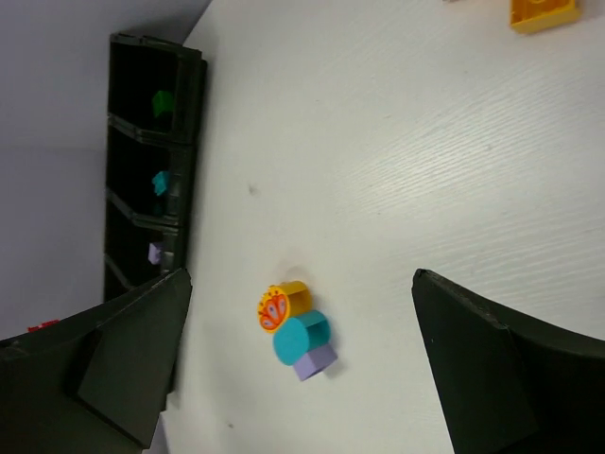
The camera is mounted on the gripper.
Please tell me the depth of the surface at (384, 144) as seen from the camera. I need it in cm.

Depth: 31.3 centimetres.

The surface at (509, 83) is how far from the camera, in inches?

That's 9.4 inches.

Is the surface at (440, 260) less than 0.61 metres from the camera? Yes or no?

yes

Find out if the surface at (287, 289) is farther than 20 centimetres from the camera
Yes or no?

yes

